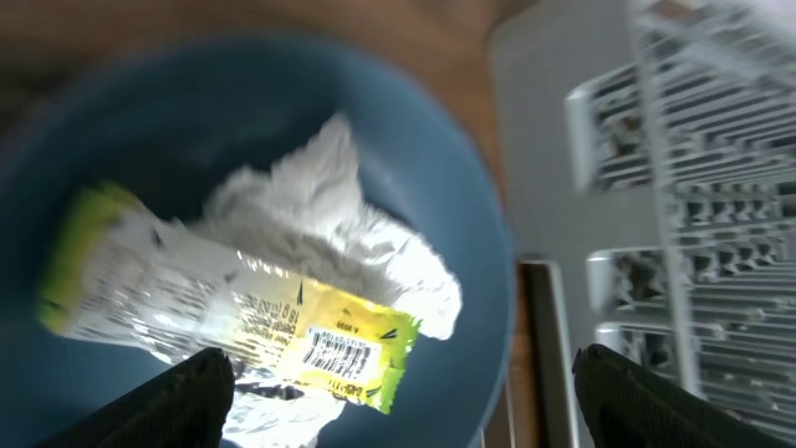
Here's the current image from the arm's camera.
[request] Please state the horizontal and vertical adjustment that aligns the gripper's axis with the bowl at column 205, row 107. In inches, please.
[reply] Jog 3.0 in left and 1.7 in up.
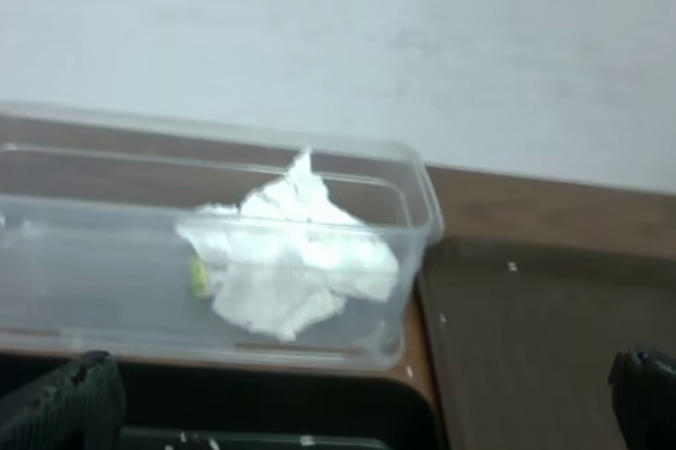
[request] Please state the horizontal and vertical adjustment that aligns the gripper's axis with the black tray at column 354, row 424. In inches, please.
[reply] Jog 0.2 in left and 6.7 in down.
